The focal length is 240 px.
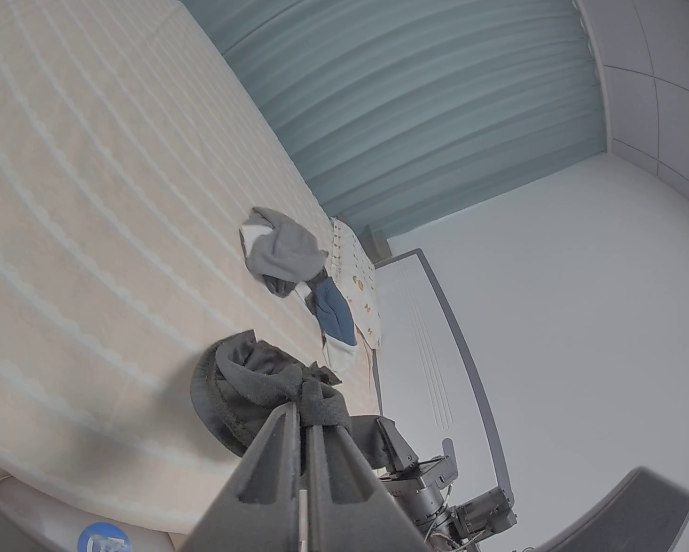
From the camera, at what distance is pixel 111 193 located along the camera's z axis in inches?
9.28

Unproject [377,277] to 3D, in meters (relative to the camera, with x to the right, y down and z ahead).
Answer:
(0.217, 0.011, 1.629)

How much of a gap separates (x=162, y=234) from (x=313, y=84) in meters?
1.423

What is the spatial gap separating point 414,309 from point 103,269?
51.31 inches

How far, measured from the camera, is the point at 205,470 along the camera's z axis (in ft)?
0.762

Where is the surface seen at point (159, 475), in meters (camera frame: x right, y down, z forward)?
(-0.202, 0.232, 0.175)

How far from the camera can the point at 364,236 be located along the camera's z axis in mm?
1934

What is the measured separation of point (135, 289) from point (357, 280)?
903 millimetres

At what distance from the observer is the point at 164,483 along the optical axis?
0.175 m

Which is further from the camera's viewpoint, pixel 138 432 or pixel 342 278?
pixel 342 278

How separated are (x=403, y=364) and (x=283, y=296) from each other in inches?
29.45

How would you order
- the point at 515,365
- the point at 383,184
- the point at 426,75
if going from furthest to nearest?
the point at 383,184, the point at 426,75, the point at 515,365

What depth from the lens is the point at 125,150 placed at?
0.889 feet

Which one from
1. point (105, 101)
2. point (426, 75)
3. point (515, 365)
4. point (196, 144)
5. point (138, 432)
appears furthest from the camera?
point (426, 75)

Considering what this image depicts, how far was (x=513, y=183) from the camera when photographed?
5.511 ft

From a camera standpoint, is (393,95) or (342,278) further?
(393,95)

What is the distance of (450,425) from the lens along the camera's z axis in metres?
0.814

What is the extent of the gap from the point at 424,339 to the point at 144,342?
1137 millimetres

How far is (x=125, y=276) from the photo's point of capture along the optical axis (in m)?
0.232

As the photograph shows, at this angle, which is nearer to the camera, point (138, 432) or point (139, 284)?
point (138, 432)

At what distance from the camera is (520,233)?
1381 mm

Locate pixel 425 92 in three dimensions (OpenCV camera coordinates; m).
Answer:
(0.540, -1.123, 1.287)

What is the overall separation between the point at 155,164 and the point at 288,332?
1.529ft
